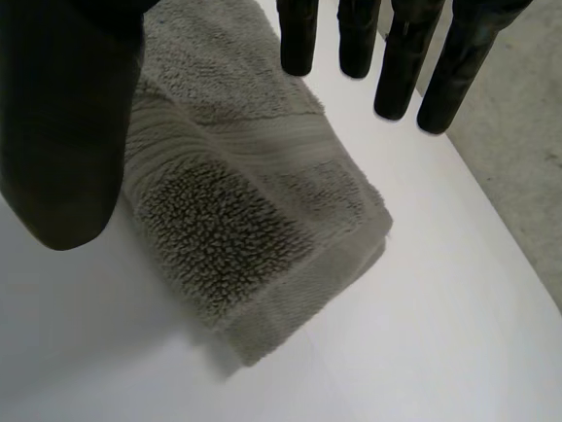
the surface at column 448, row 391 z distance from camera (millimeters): 282
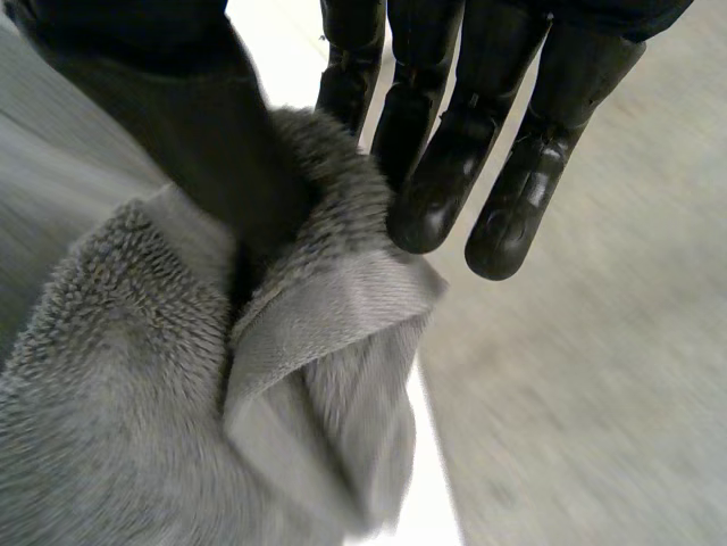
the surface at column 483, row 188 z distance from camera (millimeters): 715
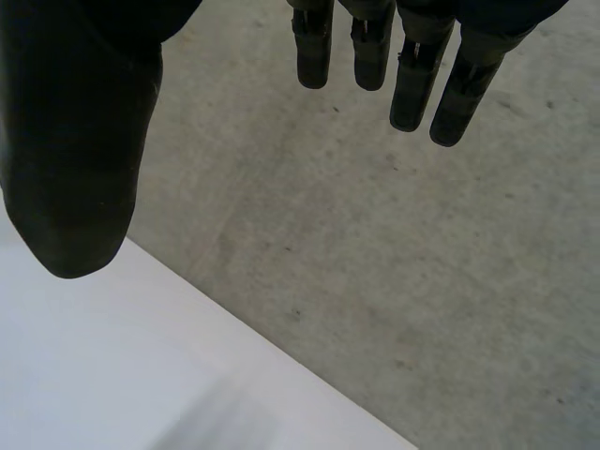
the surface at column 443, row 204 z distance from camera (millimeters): 616
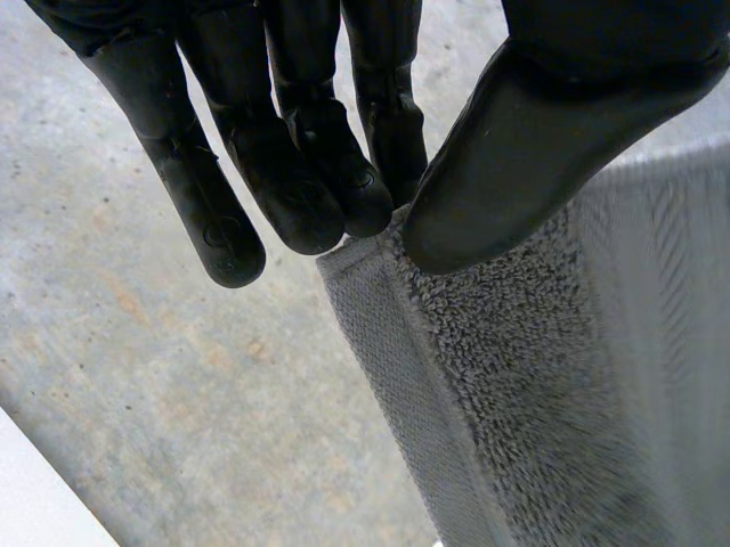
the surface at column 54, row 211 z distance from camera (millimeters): 686
